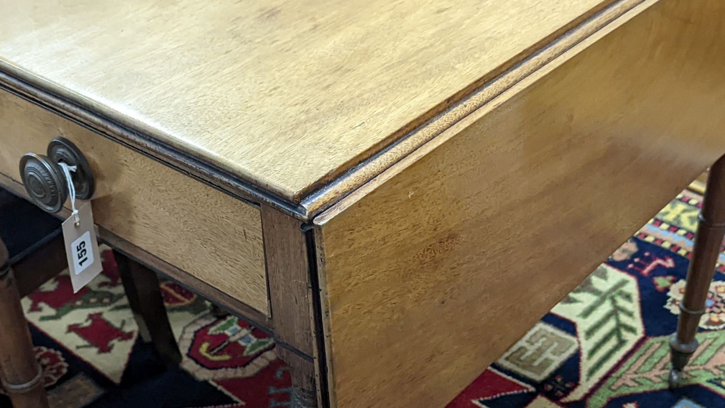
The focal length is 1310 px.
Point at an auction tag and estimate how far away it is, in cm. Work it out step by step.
Pixel: (82, 246)
Edge pixels: (80, 201), (82, 290)
Size in pixels = √((82 - 80)² + (290 - 201)²) = 89 px
True size ≈ 8.7 cm
Distance from the camera = focal length · true size / size in pixels = 1310 · 8.7 / 89 = 128.1 cm
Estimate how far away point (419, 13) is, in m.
1.27
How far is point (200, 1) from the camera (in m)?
1.30
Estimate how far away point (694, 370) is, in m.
2.13
